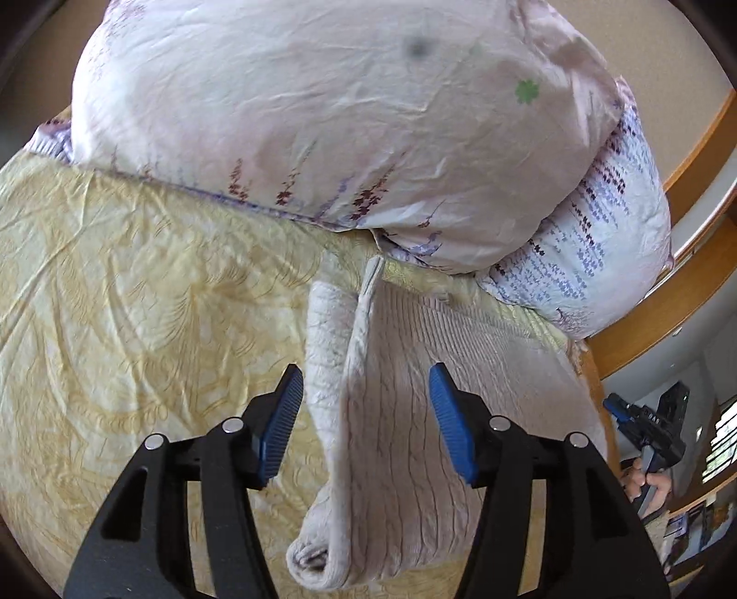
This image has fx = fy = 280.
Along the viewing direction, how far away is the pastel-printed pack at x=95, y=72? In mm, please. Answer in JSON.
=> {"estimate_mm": null}
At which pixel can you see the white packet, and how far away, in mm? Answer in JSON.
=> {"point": null, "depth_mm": null}
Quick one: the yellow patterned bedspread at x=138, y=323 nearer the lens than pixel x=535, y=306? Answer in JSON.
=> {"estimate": true}
